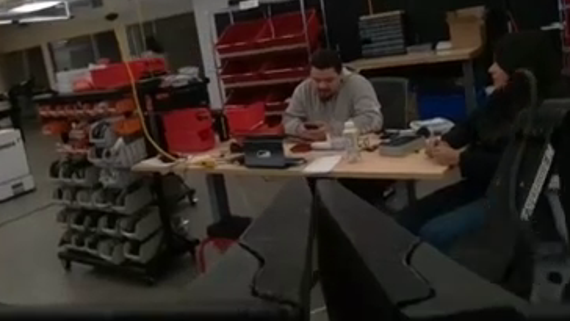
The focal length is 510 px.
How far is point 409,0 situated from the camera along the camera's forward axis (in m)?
5.20

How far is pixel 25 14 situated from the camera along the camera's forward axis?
5529 mm

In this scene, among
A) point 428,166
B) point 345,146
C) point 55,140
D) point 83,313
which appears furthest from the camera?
point 55,140

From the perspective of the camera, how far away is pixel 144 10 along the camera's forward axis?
574.9 centimetres

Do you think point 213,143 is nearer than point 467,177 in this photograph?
No

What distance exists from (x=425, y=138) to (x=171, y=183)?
1752mm

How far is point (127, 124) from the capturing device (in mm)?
3064

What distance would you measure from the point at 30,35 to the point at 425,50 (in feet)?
14.30

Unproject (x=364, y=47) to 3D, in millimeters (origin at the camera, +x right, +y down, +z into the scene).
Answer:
(832, -1196, 5313)

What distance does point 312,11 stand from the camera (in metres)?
5.39

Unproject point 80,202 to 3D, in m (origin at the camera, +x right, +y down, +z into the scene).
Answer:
(-1.382, 0.283, 3.403)

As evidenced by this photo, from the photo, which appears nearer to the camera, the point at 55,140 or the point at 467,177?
the point at 467,177

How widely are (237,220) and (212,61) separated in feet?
10.35

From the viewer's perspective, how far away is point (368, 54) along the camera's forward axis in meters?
5.30

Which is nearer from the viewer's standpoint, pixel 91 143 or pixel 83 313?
pixel 83 313

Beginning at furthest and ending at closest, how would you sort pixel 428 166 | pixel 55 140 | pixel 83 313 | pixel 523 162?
1. pixel 55 140
2. pixel 428 166
3. pixel 523 162
4. pixel 83 313

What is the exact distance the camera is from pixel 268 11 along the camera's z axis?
18.540ft

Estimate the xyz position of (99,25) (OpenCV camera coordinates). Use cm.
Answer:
(-211.0, -152.9, 557.5)

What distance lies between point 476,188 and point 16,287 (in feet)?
9.95

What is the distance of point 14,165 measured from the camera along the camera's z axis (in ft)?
18.58

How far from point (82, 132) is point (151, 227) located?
769 mm

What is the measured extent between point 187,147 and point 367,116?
1.08 m

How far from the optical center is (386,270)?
0.225 ft
